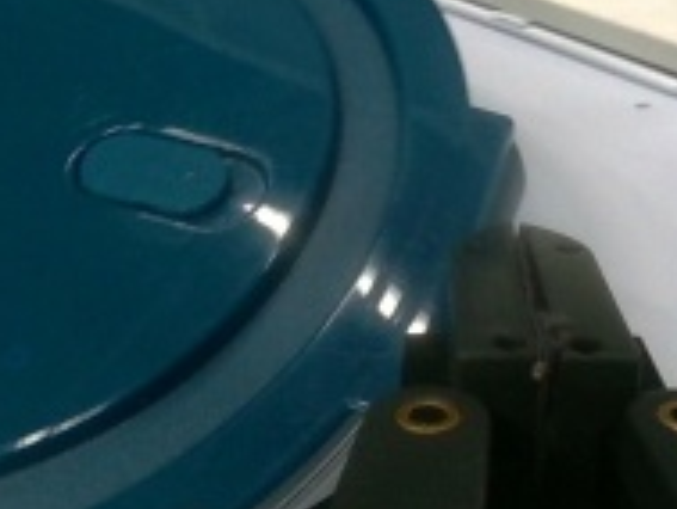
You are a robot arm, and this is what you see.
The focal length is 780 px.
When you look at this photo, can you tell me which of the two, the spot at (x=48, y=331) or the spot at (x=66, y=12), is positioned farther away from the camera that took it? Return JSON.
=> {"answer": "spot at (x=66, y=12)"}
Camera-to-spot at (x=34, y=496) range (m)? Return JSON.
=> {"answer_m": 0.095}
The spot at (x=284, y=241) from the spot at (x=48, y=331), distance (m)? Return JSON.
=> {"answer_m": 0.033}
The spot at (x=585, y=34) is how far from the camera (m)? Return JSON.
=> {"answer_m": 0.205}
